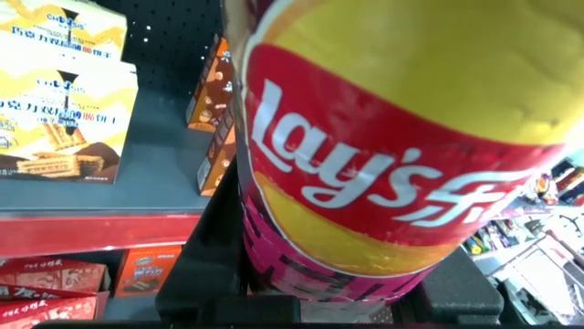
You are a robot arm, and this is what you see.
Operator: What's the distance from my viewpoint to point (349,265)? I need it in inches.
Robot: 2.5 in.
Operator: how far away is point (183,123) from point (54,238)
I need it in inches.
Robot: It comes to 10.0 in.
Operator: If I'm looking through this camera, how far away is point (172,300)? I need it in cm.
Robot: 7.0 cm.
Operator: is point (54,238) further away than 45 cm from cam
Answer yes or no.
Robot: No
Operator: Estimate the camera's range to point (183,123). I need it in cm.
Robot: 50.7 cm or so.
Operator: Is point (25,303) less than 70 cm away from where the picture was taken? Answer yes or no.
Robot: Yes
